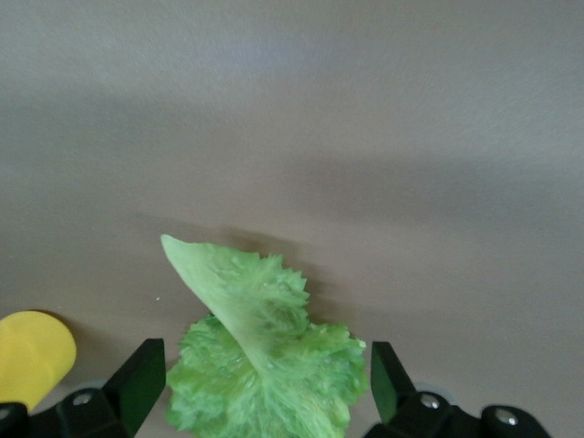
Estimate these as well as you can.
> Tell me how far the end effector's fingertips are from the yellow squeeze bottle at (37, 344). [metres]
approximately 0.127 m
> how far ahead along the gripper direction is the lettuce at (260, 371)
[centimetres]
approximately 1.1 cm
